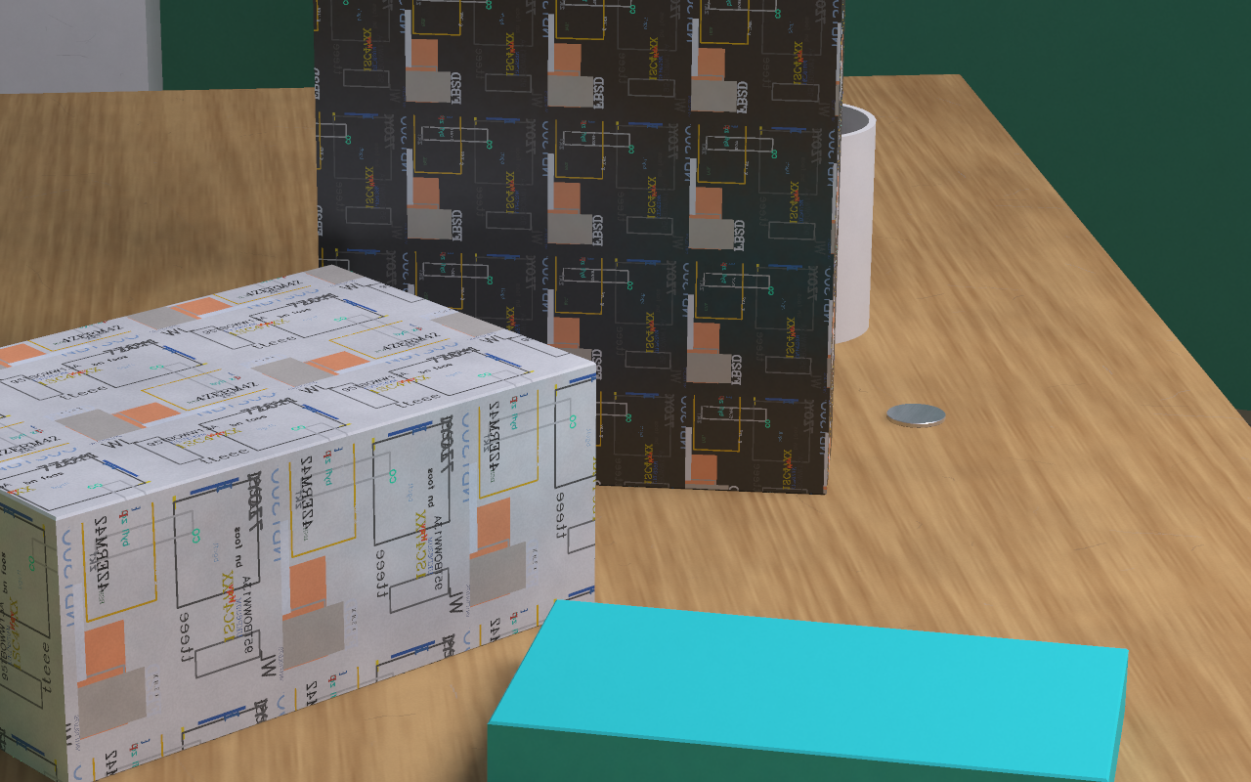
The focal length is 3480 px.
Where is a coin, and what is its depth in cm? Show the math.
Position in the image: (916, 415)
Endpoints: (886, 415), (944, 415)
Span in the image = 944 - 886 = 58 px
Physical span ≈ 2.4 cm
Depth = focal length × physical span / span in the image = 3480 × 2.4 / 58 = 144.0 cm
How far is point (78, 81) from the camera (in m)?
2.646
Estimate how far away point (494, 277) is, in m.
1.330
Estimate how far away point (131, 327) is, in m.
1.241
